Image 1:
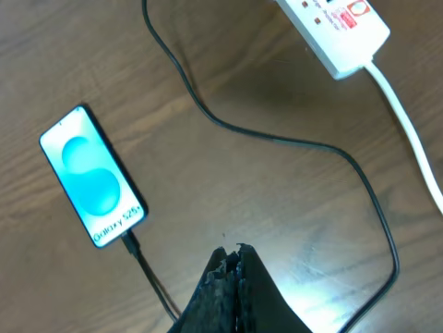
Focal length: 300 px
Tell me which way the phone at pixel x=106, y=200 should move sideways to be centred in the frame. right
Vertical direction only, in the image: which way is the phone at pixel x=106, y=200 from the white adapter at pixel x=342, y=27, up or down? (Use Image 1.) down
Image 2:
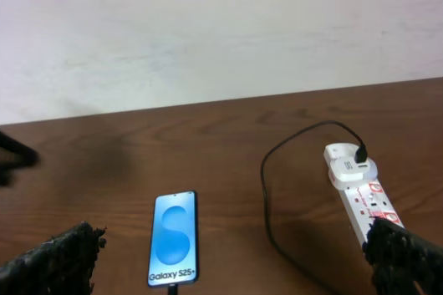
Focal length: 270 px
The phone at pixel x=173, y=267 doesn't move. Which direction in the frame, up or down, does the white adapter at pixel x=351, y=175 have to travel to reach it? down
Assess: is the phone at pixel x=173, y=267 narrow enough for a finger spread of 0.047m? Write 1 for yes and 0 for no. 0
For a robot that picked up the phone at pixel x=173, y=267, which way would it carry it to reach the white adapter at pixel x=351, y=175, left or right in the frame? right
